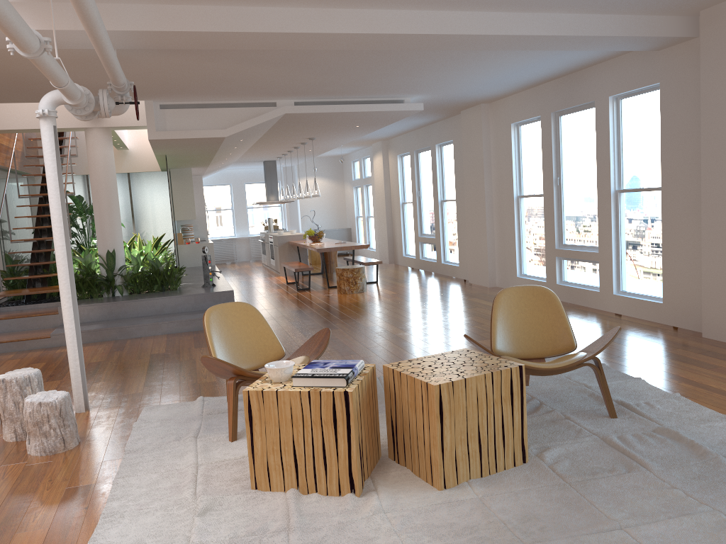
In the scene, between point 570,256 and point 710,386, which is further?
point 570,256

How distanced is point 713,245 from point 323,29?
3.72 metres

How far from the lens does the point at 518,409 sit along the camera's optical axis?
3158mm

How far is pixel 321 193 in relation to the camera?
17375 mm

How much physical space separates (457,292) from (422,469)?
6224mm

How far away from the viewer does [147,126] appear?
722cm

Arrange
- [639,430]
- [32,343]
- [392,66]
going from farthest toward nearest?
1. [32,343]
2. [392,66]
3. [639,430]

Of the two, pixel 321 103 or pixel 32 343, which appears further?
pixel 321 103

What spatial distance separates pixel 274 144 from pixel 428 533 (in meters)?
9.37

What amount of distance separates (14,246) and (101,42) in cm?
758

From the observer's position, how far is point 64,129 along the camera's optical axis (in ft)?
26.8

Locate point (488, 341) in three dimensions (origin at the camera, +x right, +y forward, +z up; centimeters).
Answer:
(120, 598, -66)

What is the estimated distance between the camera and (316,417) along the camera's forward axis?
9.69 feet

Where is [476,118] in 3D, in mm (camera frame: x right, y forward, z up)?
(1688, 9329, 2277)

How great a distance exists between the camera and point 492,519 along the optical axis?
105 inches

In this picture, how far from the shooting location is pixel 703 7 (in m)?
5.18

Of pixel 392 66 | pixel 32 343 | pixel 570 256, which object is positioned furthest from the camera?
pixel 570 256

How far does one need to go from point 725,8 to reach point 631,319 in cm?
301

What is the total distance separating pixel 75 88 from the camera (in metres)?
4.11

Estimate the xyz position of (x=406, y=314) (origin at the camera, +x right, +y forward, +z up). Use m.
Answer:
(0.53, 7.68, -0.51)

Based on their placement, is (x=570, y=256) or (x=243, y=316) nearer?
(x=243, y=316)

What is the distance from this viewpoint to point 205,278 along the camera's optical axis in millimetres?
8691

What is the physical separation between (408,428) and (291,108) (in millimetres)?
5393
